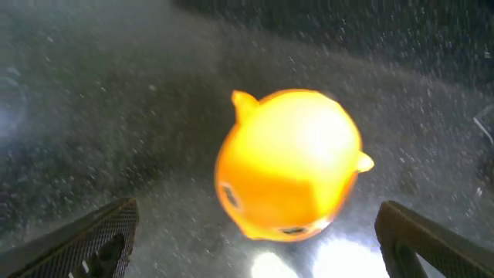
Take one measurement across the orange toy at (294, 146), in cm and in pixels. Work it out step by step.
Real size ≈ 6.5 cm
Opposite edges: (294, 89), (294, 240)
Apparent size = 240 - 89 = 151 px
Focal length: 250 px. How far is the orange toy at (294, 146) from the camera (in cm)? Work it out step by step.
Distance = focal length * real size / apparent size = 250 * 6.5 / 151 = 10.8 cm
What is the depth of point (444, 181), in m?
0.206
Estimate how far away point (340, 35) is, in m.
0.234
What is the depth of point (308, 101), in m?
0.107
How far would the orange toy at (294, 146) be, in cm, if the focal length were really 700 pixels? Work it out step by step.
Distance = focal length * real size / apparent size = 700 * 6.5 / 151 = 30.1 cm
